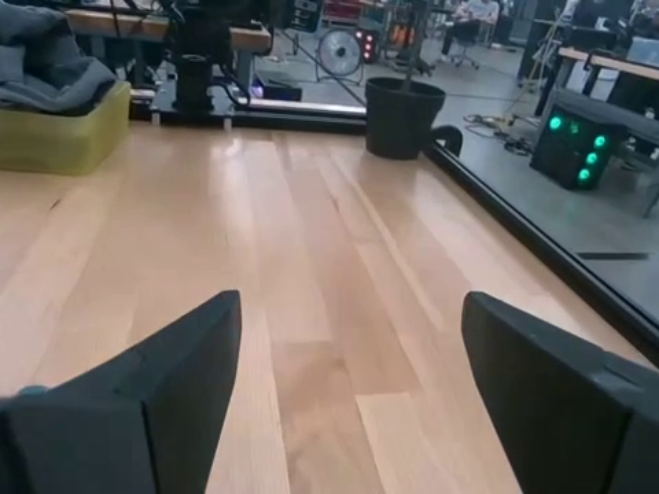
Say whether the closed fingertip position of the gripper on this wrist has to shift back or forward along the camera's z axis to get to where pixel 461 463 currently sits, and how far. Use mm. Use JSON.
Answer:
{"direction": "forward", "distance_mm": 129}

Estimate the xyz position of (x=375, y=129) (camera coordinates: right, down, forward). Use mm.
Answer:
(67, -174, 665)

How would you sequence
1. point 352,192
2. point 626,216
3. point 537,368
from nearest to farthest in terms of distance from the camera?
1. point 537,368
2. point 352,192
3. point 626,216

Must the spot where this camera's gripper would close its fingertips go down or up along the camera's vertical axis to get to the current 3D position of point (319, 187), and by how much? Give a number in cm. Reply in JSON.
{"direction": "up", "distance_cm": 8.5}

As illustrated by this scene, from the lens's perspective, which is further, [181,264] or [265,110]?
[265,110]

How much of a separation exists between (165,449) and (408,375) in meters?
0.24

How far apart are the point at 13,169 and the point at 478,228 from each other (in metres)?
0.49

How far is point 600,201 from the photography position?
3027 millimetres

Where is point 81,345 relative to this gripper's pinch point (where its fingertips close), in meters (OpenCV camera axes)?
(-0.154, 0.041, 0.150)

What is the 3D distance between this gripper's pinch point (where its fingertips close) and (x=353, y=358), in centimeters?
18.9

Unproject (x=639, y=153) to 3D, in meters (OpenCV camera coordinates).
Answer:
(2.267, -0.691, 3.368)

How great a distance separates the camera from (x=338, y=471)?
223 mm

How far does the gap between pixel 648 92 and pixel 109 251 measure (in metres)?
3.71

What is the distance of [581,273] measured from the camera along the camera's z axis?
1.358 feet

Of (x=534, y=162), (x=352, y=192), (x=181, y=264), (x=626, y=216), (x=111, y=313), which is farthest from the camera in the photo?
(x=534, y=162)

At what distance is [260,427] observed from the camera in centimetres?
23.6

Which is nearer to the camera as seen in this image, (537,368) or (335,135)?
(537,368)

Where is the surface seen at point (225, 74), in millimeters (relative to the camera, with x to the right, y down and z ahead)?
(-161, -266, 677)

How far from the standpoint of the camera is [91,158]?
0.46 meters

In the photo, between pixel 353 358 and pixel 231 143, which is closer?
pixel 353 358

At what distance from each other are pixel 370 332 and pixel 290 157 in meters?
0.33

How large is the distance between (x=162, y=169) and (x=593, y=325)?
43.9 cm

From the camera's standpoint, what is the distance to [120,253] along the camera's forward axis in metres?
0.34

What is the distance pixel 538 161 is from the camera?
343.8 centimetres

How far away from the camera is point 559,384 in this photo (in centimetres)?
7.3

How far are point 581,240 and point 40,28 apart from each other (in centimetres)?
267.5

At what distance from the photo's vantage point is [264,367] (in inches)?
10.67
